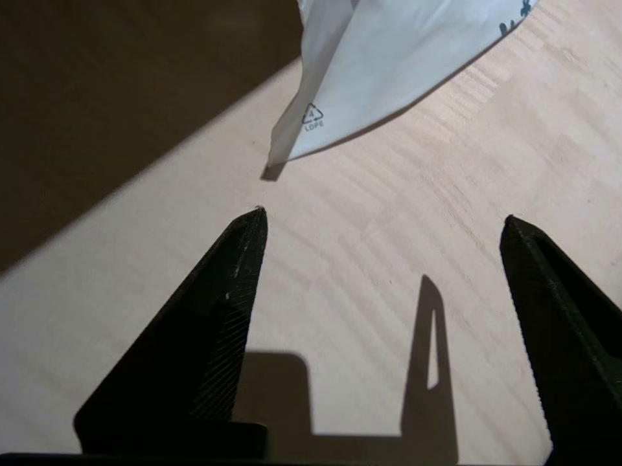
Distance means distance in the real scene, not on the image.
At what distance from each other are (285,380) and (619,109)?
235 mm

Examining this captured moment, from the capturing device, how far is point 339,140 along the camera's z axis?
19.3 cm

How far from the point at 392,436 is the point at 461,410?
0.098 feet

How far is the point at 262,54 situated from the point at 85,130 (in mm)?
84

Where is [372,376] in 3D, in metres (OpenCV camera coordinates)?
(0.024, 0.055, 0.160)

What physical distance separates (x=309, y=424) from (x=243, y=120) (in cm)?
12.8

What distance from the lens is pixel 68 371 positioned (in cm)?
14.8

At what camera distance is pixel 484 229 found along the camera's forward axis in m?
0.188

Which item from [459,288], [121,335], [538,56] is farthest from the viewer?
[538,56]

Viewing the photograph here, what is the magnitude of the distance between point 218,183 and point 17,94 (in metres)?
0.086

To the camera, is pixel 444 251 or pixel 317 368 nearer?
pixel 317 368

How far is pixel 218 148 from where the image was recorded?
0.183 meters

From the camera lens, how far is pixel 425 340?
16.7 cm

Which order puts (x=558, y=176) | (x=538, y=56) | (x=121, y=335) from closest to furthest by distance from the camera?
(x=121, y=335)
(x=558, y=176)
(x=538, y=56)

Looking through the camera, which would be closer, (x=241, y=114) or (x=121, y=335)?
(x=121, y=335)

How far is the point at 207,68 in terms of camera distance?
0.644 feet

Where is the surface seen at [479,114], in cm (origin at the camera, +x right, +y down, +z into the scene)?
(8.7, -6.1, 20.9)

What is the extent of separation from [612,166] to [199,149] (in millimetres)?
210

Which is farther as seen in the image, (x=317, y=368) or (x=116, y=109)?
(x=116, y=109)

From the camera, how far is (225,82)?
0.640 ft

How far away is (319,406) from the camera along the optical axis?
0.154m

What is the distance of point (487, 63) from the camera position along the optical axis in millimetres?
222

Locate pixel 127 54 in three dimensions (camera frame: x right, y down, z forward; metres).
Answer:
(-0.080, -0.078, 0.193)
